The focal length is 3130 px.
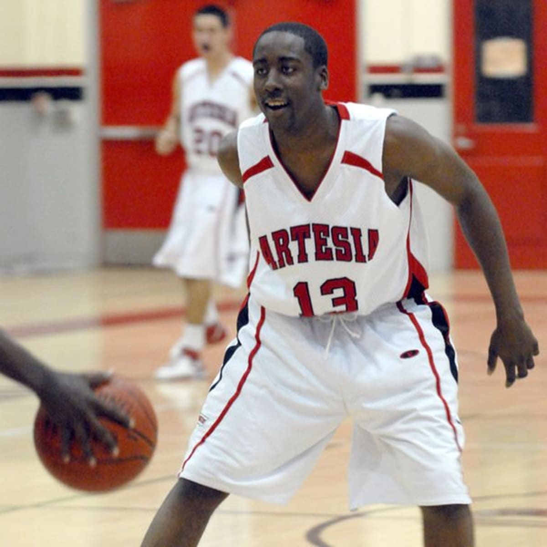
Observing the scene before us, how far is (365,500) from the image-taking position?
26.7ft

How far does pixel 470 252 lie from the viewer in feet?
93.3

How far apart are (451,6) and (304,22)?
173 cm

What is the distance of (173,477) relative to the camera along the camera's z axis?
12.2 metres

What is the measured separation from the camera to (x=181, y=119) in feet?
60.6

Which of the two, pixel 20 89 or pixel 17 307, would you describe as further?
pixel 20 89

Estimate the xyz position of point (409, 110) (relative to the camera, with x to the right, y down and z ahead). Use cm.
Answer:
(123, -148, 2836)

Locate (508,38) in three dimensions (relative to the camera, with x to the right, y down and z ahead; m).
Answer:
(2.09, -2.08, 27.72)

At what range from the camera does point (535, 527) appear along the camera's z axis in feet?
33.9

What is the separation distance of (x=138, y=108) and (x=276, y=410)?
22508 mm

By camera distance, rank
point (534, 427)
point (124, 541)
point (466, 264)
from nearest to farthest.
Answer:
point (124, 541) → point (534, 427) → point (466, 264)

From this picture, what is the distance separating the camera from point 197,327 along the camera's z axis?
698 inches

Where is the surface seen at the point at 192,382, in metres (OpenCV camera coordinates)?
(-0.45, 0.60, 17.22)

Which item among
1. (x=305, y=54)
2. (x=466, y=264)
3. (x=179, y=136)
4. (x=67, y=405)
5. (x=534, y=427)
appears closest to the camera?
(x=67, y=405)

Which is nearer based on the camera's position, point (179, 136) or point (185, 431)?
point (185, 431)

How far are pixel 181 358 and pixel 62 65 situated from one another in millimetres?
13531

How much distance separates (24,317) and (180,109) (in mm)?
5032

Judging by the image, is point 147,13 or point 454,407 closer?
point 454,407

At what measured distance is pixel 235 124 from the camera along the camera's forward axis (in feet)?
59.3

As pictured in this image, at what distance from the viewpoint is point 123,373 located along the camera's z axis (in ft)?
57.6

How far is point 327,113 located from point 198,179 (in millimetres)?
9869

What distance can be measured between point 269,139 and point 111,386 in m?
0.92

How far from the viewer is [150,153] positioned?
3052 centimetres
